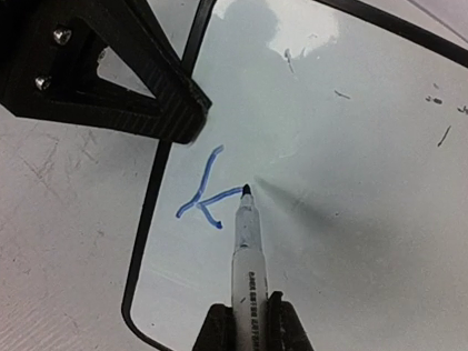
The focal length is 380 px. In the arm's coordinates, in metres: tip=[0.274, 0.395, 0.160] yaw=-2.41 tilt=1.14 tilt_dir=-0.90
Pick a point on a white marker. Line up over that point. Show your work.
White marker: at (248, 272)
Going straight down, the gripper lands at: (256, 321)
Offset right in the image ≈ -0.003 m
Offset up in the image ≈ 0.012 m
Image right, in the arm's axes = (cos(yaw), sin(yaw)) = (cos(-2.41), sin(-2.41)) = (-0.744, -0.668)
Image up, in the arm's axes = (-sin(yaw), cos(yaw)) = (0.668, -0.744)
Move = offset right * image right + offset up * image up = -0.003 * (-0.744, -0.668) + 0.012 * (0.668, -0.744) = (0.010, -0.007) m
Target = tip + move = (0.274, 0.395) + (0.010, -0.007) = (0.284, 0.388) m
Distance to move = sqrt(0.010^2 + (-0.007)^2) = 0.012 m
Lined up already (within 0.02 m)? 0.012 < 0.02, so yes
